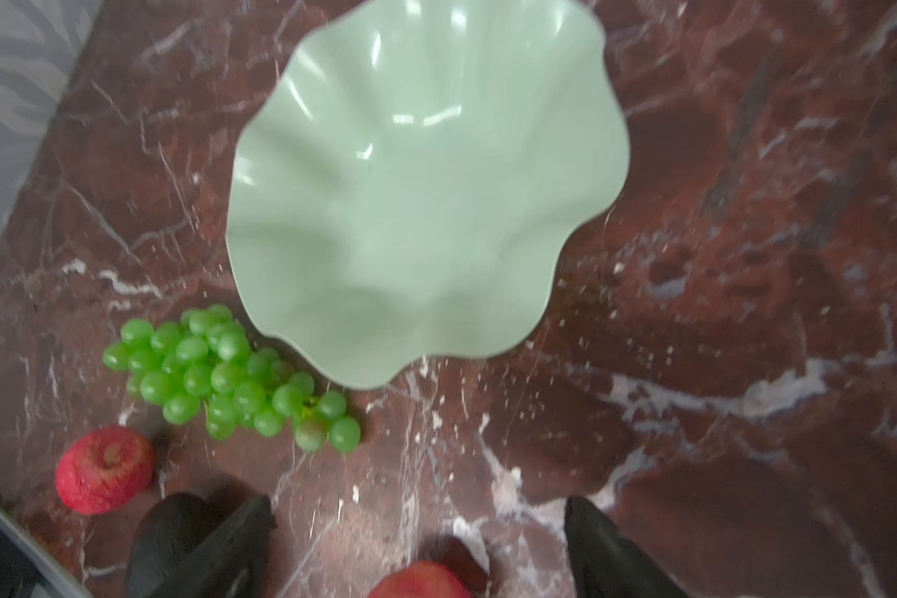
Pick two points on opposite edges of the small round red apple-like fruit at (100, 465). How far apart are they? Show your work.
Physical span ≈ 5.3 cm
Edges: (80, 440), (129, 499)
Span in pixels = √((129 − 80)² + (499 − 440)²) = 77 px
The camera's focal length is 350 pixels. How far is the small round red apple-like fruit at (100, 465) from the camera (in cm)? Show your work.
Distance from the camera = focal length × physical span / span in pixels = 350 × 5.3 / 77 = 24.1 cm
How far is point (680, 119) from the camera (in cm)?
19.9
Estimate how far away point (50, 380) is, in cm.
36.9
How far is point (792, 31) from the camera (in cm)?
18.9
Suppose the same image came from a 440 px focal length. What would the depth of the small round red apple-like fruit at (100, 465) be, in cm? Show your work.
Distance from the camera = focal length × physical span / span in pixels = 440 × 5.3 / 77 = 30.3 cm
